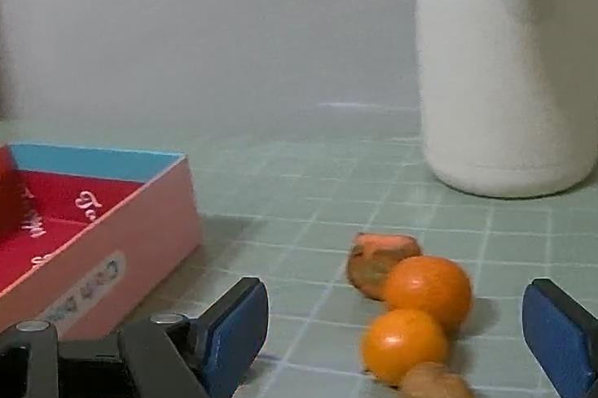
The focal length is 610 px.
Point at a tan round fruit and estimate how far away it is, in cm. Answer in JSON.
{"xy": [436, 395], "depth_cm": 20.1}
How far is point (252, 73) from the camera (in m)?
0.590
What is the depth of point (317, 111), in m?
0.584
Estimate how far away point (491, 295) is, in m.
0.293
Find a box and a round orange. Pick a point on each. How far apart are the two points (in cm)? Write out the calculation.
Box: pixel (1, 237), depth: about 36.0 cm
Round orange: pixel (399, 340), depth: about 22.5 cm
Gap across the image: about 27.7 cm
Depth gap = 36.0 - 22.5 = 13.5 cm
Distance = sqrt(gap across the image^2 + depth gap^2) = sqrt(27.7^2 + 13.5^2) = 30.8 cm
